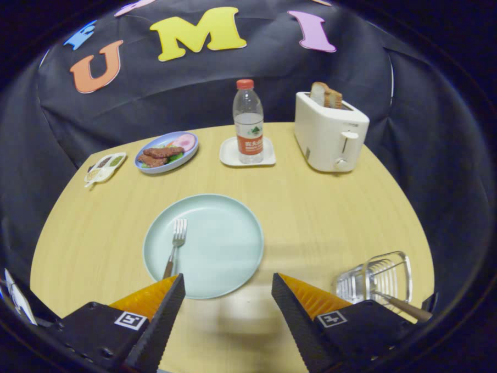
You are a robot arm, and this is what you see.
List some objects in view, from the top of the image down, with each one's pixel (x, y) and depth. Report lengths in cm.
plastic water bottle: [247, 111], 30.9 cm
white toaster: [330, 139], 29.8 cm
brown sausage: [165, 152], 46.8 cm
white square plate: [229, 154], 47.2 cm
fork: [180, 225], 32.8 cm
light blue plate: [223, 248], 28.9 cm

